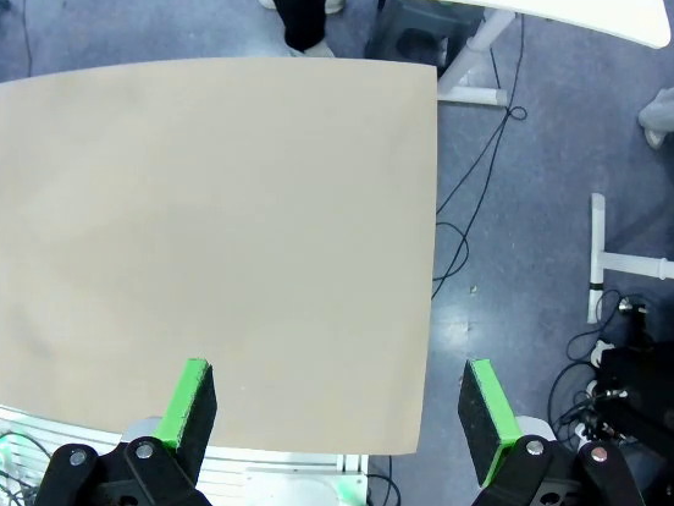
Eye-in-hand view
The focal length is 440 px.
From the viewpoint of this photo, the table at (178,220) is 62 cm away.
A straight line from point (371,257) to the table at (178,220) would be 29 cm long.
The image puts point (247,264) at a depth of 63 cm.
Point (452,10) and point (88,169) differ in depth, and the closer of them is point (88,169).
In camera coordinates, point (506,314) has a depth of 154 cm.
